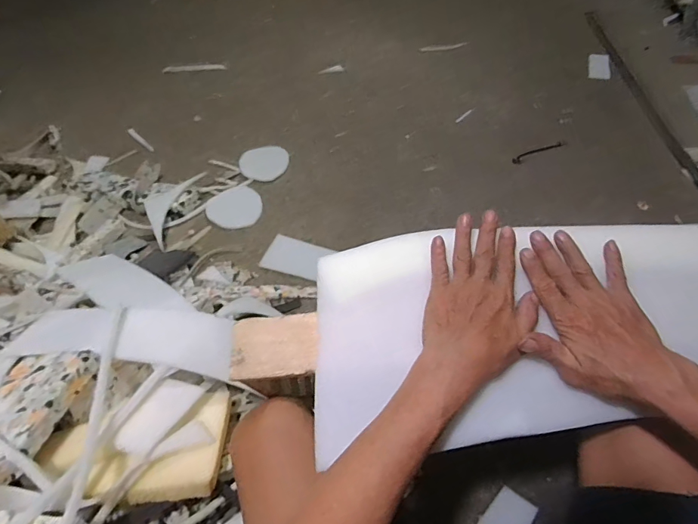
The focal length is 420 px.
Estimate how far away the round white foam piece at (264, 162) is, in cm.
137.8
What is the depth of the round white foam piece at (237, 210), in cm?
123.5
